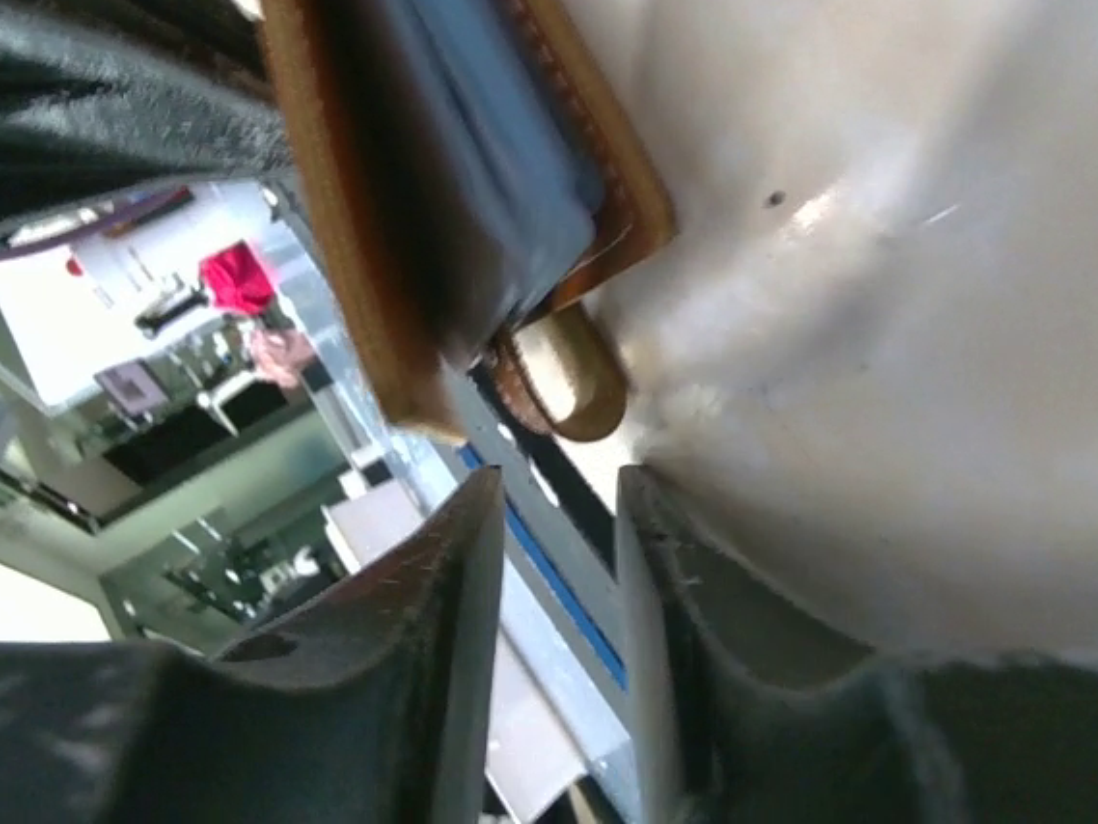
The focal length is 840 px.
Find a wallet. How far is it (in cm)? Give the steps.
Pixel: (489, 205)
Opposite edges: (305, 199), (626, 116)
Size in the image = √((626 - 305)² + (199 - 116)²) = 332 px
True size ≈ 3.3 cm
Depth = focal length × true size / size in the image = 840 × 3.3 / 332 = 8.3 cm
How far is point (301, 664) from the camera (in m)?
0.064
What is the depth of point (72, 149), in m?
0.128
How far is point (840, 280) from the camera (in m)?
0.070
